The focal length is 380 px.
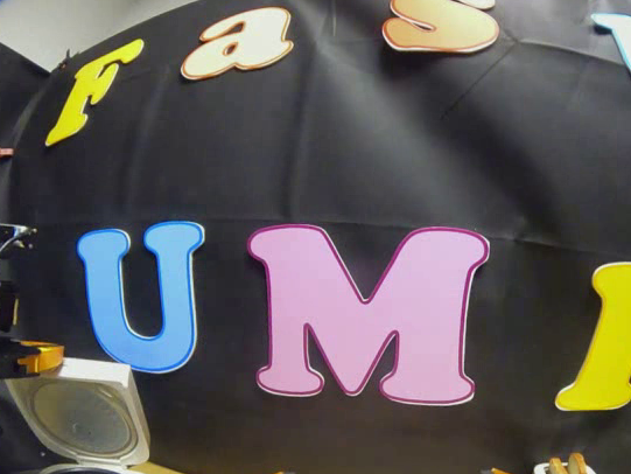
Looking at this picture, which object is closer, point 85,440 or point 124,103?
point 85,440

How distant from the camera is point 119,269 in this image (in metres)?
0.652

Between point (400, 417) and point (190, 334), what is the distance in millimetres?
396

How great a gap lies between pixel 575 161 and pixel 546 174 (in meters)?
0.060

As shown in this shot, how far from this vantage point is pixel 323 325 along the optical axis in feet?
1.803

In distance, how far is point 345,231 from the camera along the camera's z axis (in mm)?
554

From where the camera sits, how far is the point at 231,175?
23.96 inches

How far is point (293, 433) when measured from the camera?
58.1cm

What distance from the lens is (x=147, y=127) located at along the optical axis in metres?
0.665

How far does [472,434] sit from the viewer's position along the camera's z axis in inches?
19.54

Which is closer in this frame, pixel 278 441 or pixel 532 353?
pixel 532 353

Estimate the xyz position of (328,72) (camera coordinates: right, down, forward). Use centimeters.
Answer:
(0.9, -33.1, 59.8)

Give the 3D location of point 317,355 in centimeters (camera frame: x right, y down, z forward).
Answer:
(0.1, 20.8, 55.4)

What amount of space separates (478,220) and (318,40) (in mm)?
478

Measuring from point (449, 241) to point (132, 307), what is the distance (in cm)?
58.0

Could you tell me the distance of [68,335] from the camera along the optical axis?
70.1 cm

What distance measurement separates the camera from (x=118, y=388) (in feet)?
1.503

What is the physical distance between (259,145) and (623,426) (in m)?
0.863

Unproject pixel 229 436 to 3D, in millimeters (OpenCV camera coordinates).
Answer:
(-188, 428, 622)

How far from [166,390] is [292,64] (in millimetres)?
730

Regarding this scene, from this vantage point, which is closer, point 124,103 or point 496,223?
point 496,223
